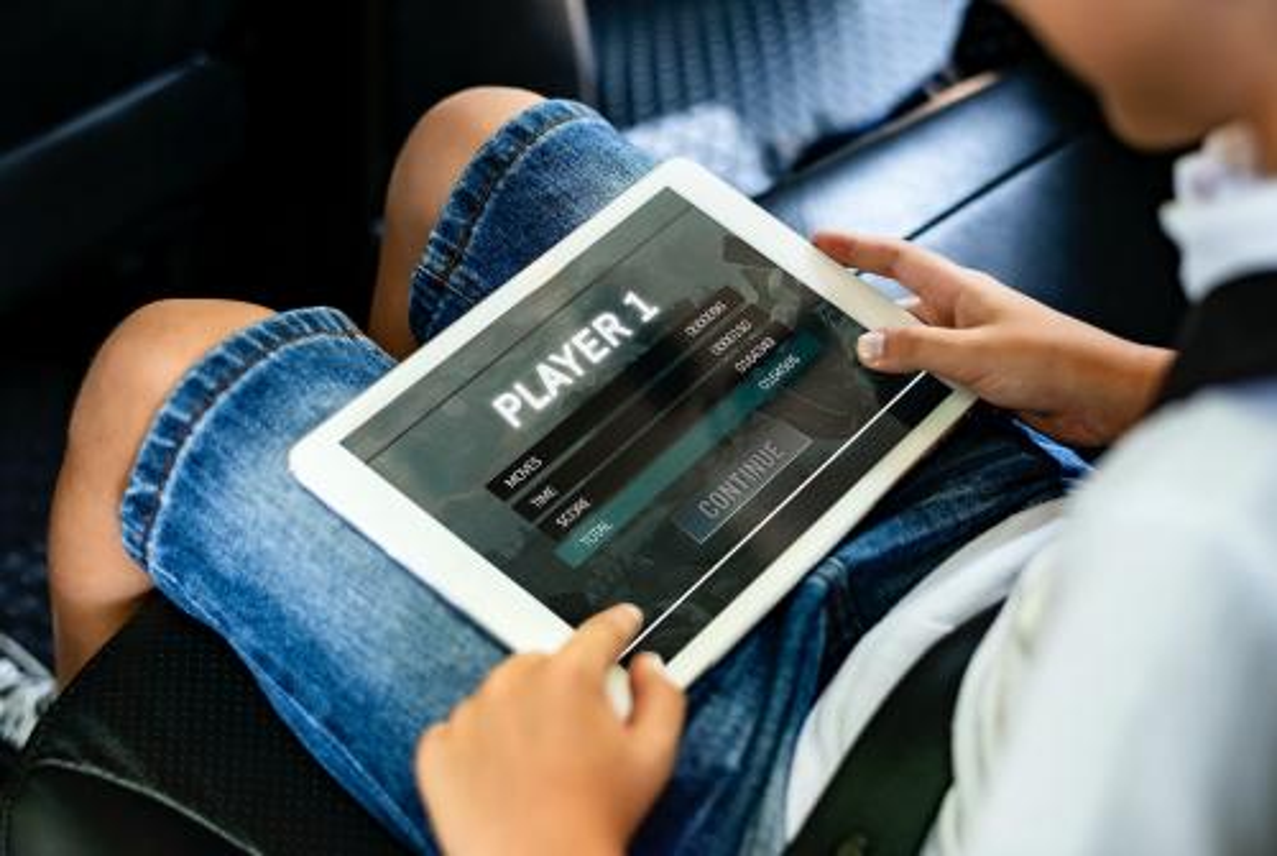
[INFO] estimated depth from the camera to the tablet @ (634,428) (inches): 42.1
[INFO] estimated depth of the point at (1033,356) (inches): 43.0
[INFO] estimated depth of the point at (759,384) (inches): 42.9
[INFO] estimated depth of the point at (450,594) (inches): 40.4
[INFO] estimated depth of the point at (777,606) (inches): 41.1
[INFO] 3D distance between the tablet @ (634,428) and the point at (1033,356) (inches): 7.1
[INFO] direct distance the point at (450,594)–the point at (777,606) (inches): 5.5
